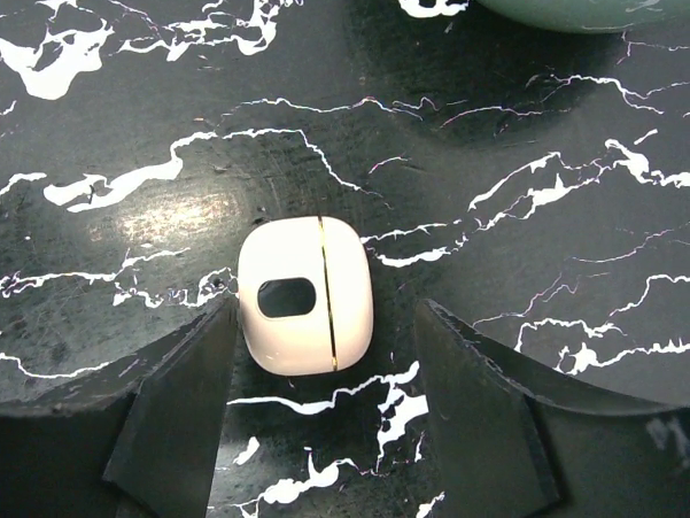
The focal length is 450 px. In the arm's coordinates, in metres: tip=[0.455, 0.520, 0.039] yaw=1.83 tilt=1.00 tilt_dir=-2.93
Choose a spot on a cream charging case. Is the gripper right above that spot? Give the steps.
Cream charging case: pixel (305, 299)
Spot straight below the gripper: (321, 305)
Offset right in the image ≈ -0.005 m
Offset up in the image ≈ 0.002 m
Image right, in the arm's axes = (cos(yaw), sin(yaw)) = (cos(1.83), sin(1.83)) = (-0.256, 0.967)
Image up, in the arm's axes = (-sin(yaw), cos(yaw)) = (-0.967, -0.256)
Move = offset right * image right + offset up * image up = -0.005 * (-0.256, 0.967) + 0.002 * (-0.967, -0.256) = (-0.001, -0.005) m
New position = tip + move = (0.455, 0.520) + (-0.001, -0.005) = (0.454, 0.515) m
Length of the move = sqrt((-0.001)^2 + (-0.005)^2) = 0.005 m
Lined up (within 0.02 m)? 0.005 < 0.02, so yes
